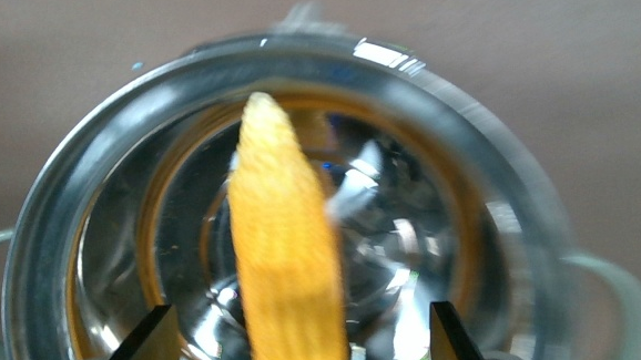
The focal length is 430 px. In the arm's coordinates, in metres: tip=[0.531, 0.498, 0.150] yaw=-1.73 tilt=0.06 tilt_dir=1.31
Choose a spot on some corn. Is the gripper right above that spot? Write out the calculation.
Corn: pixel (288, 259)
Spot straight below the gripper: (313, 281)
Gap right in the picture: about -0.010 m
Gap up in the picture: about 0.012 m
Picture right, in the arm's axes = (cos(yaw), sin(yaw)) = (cos(-1.73), sin(-1.73)) = (-0.159, -0.987)
Picture up, in the arm's axes = (-sin(yaw), cos(yaw)) = (0.987, -0.159)
Move = gap right * picture right + gap up * picture up = -0.010 * (-0.159, -0.987) + 0.012 * (0.987, -0.159) = (0.013, 0.008) m
New position = tip + move = (0.531, 0.498) + (0.013, 0.008) = (0.544, 0.506) m
Length of the move = sqrt(0.013^2 + 0.008^2) = 0.015 m
Lined up (within 0.02 m)? 0.015 < 0.02, so yes
